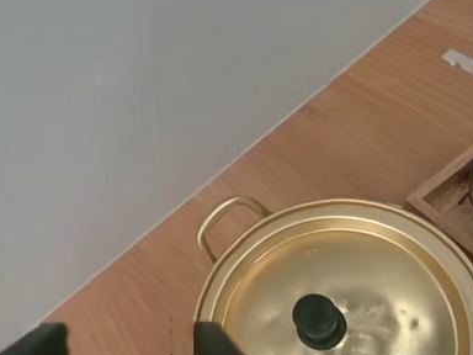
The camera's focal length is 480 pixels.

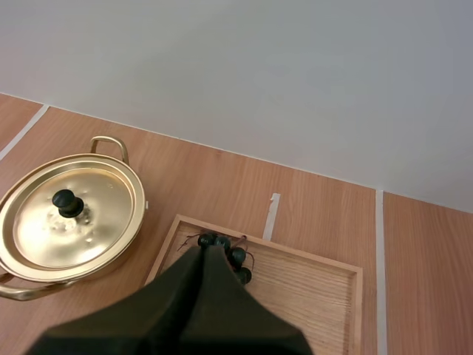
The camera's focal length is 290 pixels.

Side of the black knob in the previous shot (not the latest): right.
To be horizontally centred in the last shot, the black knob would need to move right.
